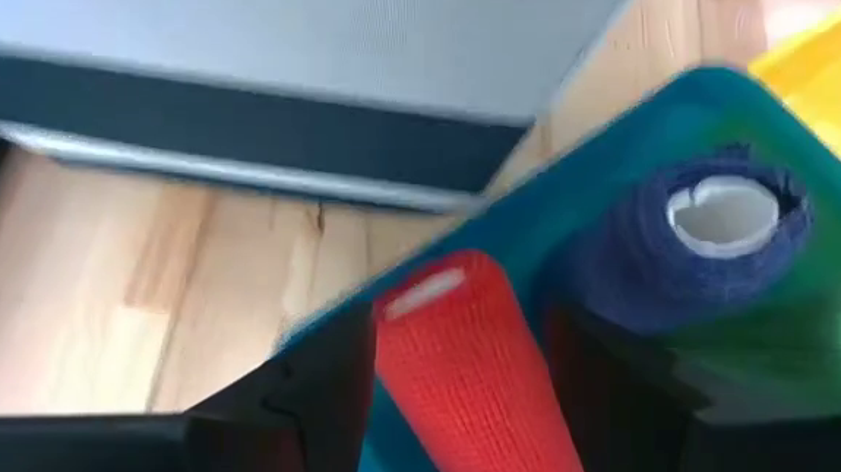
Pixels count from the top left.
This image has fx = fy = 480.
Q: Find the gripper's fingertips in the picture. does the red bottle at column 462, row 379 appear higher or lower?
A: lower
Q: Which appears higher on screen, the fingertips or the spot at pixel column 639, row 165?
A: the spot at pixel column 639, row 165
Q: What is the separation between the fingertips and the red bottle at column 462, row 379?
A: roughly 0.026 m
